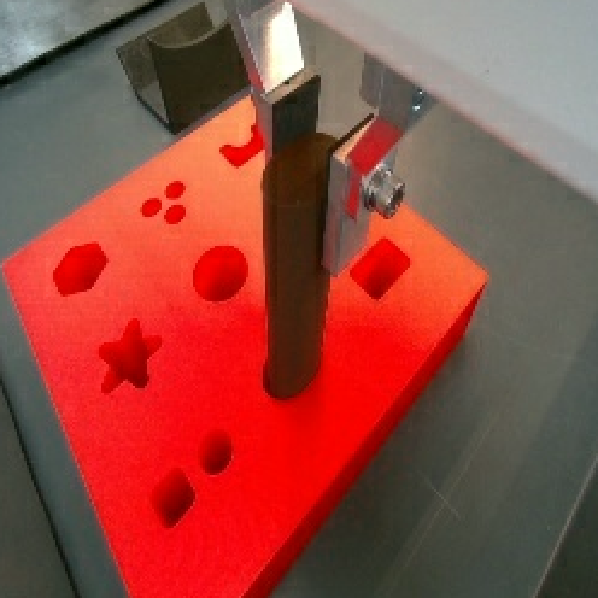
From the lens, point [423, 575] is about 20.1 centimeters away.
Between point [565, 331] and point [213, 567], the distance is 25.9 centimeters.
The distance of point [290, 288] from point [107, 131] is about 35.6 centimeters.
The estimated distance from point [471, 442] to point [32, 213] is 39.5 centimeters.
The distance from the camera to point [32, 213] is 34.6 centimeters.
The distance from the camera to point [290, 288] is 14.5 centimeters.
